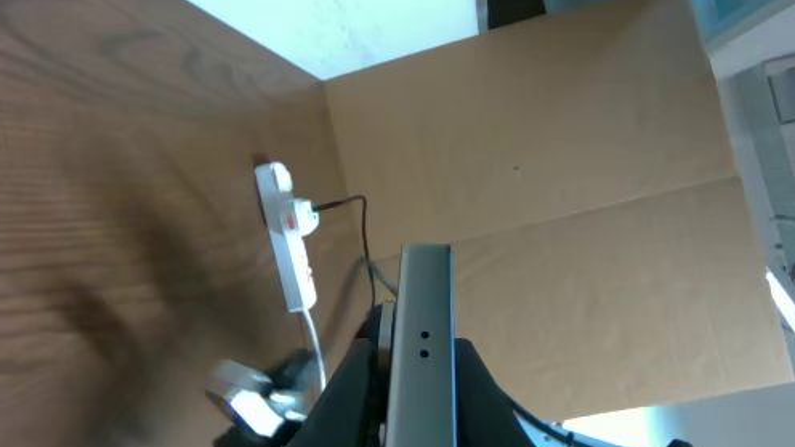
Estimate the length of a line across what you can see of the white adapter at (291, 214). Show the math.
True span ≈ 21.2 cm
Edge pixels: (278, 162), (314, 305)
Apparent span = √((314 - 278)² + (305 - 162)²) = 147 px
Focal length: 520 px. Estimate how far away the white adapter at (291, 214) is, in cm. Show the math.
Distance from the camera = focal length · true span / apparent span = 520 · 21.2 / 147 = 75.0 cm
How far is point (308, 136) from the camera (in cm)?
99.6
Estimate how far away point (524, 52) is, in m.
1.092
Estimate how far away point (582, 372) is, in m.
1.053
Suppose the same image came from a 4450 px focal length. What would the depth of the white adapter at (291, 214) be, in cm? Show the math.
Distance from the camera = focal length · true span / apparent span = 4450 · 21.2 / 147 = 641.8 cm
